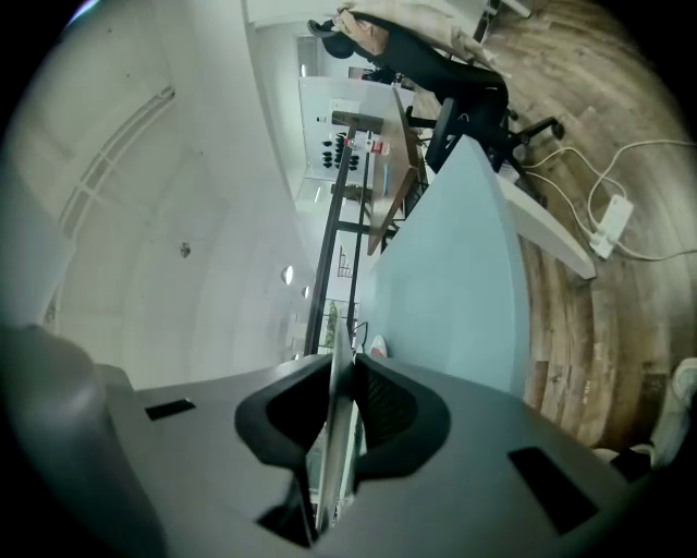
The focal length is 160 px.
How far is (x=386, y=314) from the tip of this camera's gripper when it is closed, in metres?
0.298

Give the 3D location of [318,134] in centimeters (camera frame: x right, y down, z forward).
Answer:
(-74.4, -330.9, 310.1)

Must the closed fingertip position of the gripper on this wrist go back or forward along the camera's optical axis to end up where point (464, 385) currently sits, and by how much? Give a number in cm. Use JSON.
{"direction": "back", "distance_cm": 5.0}

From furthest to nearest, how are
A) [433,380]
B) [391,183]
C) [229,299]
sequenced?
[229,299] → [391,183] → [433,380]

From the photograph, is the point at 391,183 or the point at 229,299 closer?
the point at 391,183

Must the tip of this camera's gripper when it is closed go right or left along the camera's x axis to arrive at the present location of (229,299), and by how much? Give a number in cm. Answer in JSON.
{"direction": "left", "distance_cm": 271.6}

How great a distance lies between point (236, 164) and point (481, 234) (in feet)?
10.905

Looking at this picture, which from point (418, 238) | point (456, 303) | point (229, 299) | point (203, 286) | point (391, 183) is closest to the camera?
point (456, 303)

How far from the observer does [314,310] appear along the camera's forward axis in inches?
36.17

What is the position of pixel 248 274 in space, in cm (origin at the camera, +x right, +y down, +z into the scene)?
(-258.1, -6.0, 379.6)

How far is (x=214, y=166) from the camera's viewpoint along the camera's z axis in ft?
6.619

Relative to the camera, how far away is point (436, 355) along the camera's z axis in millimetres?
169

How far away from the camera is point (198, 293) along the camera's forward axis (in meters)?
2.416

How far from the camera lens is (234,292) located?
335.2cm

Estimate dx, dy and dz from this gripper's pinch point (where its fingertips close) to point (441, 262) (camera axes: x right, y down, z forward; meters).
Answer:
(0.124, -0.071, 0.088)

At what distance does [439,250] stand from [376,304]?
32.4 centimetres

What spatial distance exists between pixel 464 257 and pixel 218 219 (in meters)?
3.903

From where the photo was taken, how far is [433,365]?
16.8cm

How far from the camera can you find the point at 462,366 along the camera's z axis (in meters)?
0.125

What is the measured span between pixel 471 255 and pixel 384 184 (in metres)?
0.651

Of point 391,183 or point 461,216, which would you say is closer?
point 461,216

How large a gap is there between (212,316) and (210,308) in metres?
0.170

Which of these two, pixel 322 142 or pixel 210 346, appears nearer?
pixel 210 346

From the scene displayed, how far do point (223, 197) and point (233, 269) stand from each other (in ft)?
5.164

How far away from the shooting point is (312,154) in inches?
141.68

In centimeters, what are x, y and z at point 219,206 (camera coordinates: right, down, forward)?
(-262.3, -140.1, 263.6)

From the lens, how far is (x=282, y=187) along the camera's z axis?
262.4cm
